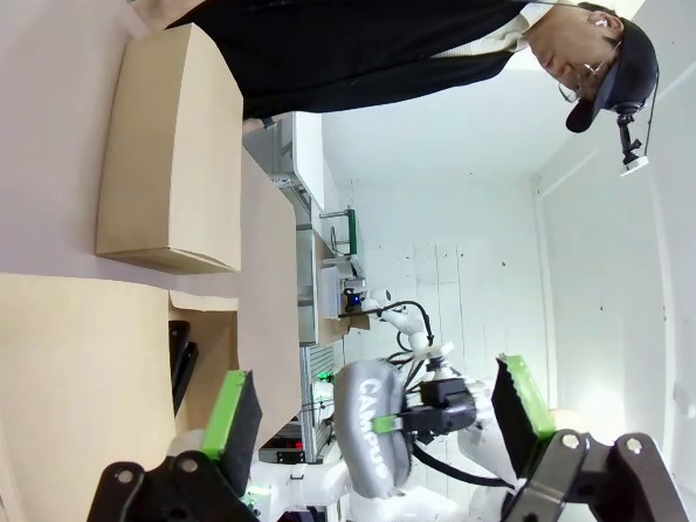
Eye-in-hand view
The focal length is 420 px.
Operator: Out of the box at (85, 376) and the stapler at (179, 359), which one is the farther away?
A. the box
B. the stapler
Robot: B.
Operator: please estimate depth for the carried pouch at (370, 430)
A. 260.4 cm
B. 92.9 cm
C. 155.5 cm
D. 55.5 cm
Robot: D.
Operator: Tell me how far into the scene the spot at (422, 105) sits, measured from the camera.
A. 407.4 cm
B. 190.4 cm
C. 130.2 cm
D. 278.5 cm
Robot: D.
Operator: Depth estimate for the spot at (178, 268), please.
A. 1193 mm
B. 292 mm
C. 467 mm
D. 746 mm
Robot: C.
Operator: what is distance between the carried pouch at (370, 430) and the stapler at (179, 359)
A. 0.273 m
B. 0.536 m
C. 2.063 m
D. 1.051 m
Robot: A.
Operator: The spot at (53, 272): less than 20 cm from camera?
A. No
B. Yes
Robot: A.
